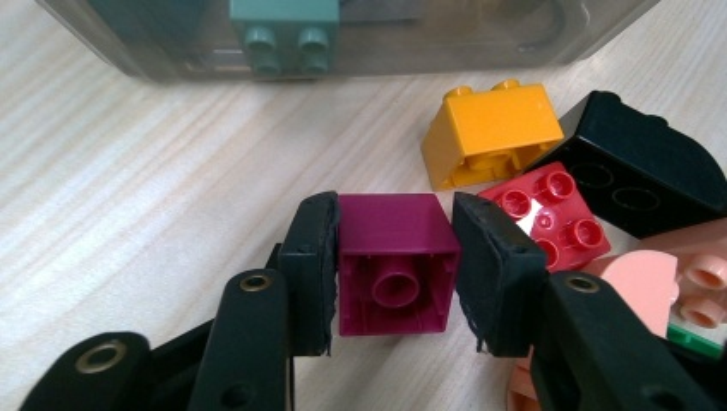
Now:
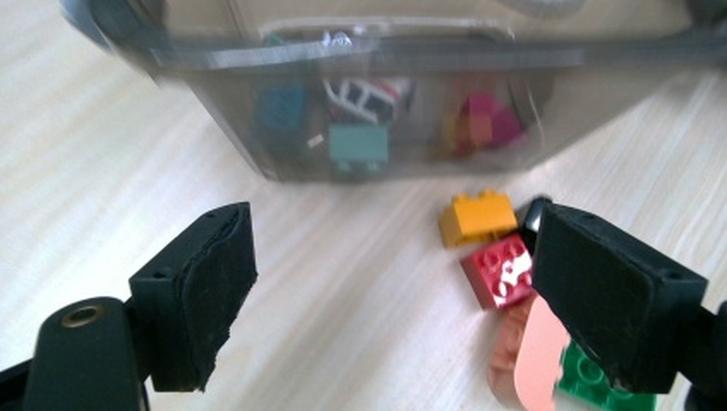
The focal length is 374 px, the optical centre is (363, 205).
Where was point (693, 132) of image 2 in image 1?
out of view
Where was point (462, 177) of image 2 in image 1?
[460, 78]
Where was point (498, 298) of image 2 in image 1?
hidden
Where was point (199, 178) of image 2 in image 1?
[15, 78]
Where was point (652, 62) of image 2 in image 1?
moved
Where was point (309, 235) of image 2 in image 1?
[202, 170]
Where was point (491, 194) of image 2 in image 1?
[514, 84]
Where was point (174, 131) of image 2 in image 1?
out of view
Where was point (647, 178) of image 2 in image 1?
out of view
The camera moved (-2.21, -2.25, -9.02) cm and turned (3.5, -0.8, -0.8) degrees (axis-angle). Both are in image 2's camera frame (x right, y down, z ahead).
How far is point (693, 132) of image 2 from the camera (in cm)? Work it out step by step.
In image 1: out of view, so can't triangulate
Estimated depth ≈ 26.5 cm
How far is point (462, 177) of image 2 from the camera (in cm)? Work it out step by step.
In image 1: (460, 78)
Lens distortion: small
Corrected for the turn = (460, 78) rotated by (-3.5, 0.8, 0.8) degrees = (465, 104)
Disparity in y = 104 − 177 = -73 px
Pixels from centre = 104 − 205 = -101 px
Depth = (focal length × move down − pixels from centre × move ahead) ÷ disparity = (374 × (-2.25) − (-101) × (-9.02)) ÷ (-73) = (-841.5 − 911.02) ÷ (-73) = -1752.52 ÷ (-73) = 24.0 cm
